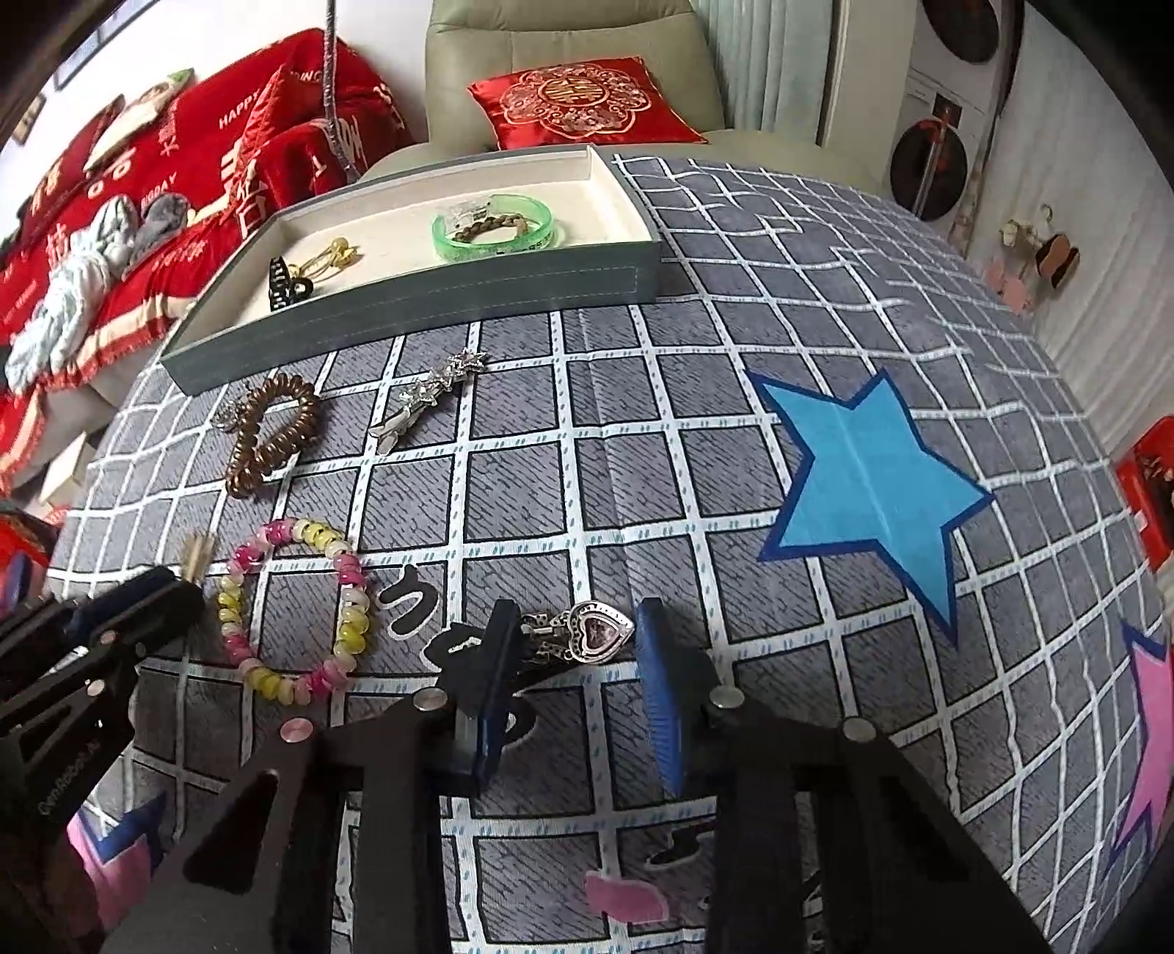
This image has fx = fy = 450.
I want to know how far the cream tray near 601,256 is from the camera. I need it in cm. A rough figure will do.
18

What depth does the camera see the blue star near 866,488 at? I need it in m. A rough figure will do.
0.15

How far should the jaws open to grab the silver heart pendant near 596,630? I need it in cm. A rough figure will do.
2

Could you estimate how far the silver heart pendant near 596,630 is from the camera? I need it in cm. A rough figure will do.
13

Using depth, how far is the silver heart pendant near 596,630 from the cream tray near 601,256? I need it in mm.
158

